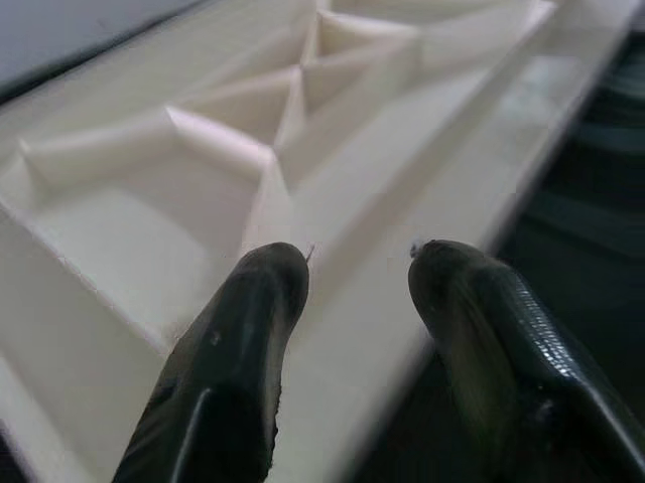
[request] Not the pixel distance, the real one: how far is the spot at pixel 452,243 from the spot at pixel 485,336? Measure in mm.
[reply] Around 30 mm.
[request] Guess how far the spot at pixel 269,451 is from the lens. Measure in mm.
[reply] I'd say 66 mm.
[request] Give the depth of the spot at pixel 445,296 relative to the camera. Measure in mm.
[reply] Somewhere near 79 mm.
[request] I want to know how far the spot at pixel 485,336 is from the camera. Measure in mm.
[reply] Maybe 64 mm.
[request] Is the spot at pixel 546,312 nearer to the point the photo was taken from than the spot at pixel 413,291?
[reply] yes
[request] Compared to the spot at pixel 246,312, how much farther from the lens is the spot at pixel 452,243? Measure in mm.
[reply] By about 24 mm.
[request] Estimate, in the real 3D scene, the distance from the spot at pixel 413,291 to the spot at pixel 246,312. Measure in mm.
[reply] Best guess: 45 mm.
